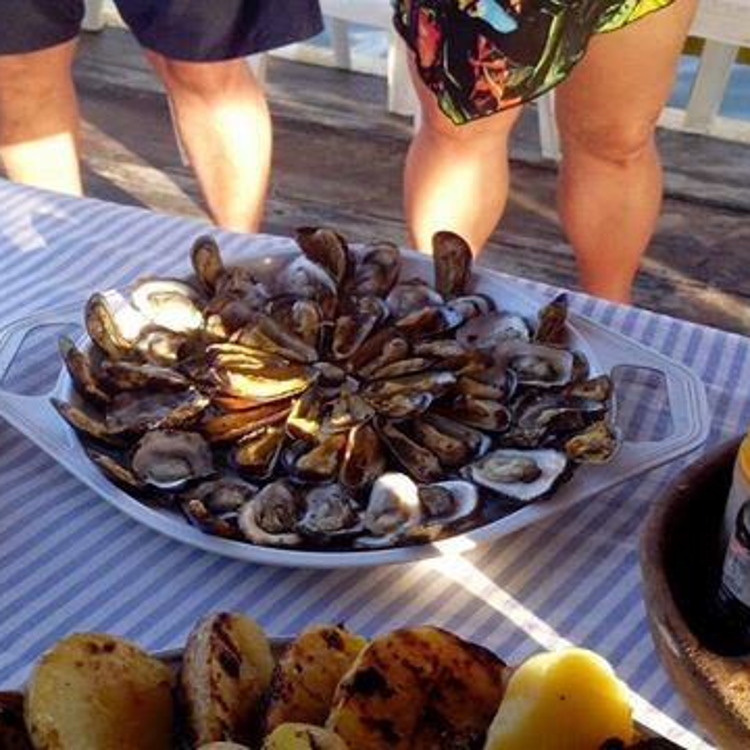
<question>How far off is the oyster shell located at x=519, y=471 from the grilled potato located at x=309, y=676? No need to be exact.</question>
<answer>306 mm</answer>
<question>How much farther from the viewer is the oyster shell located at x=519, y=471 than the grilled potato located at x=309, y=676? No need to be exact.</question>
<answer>269 mm</answer>
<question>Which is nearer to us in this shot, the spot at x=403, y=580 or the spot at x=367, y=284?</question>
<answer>the spot at x=403, y=580</answer>
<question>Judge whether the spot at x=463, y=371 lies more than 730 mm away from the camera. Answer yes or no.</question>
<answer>yes</answer>
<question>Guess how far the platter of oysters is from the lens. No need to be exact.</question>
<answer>1082 mm</answer>
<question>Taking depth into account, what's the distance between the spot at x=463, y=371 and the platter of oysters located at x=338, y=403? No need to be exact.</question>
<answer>93 mm</answer>
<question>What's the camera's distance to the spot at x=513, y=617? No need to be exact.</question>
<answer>1011 mm</answer>
